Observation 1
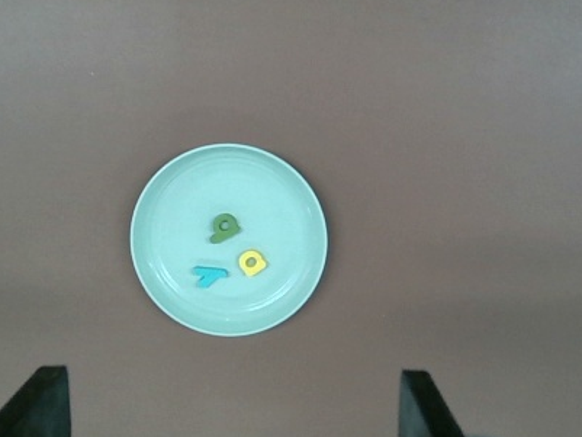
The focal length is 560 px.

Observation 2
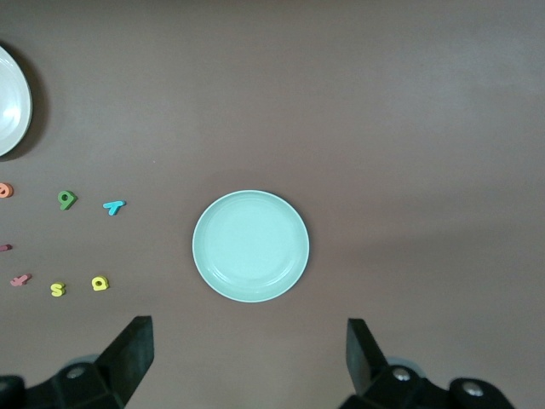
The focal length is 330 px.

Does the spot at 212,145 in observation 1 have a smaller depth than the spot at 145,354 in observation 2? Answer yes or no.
no
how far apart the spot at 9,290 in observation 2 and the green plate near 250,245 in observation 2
455 mm
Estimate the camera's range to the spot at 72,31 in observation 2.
527 mm
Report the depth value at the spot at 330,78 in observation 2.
539 mm
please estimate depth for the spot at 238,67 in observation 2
536 mm
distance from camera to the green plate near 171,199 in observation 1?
574 mm
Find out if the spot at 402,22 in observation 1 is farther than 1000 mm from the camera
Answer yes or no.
no
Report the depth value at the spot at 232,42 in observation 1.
552 mm
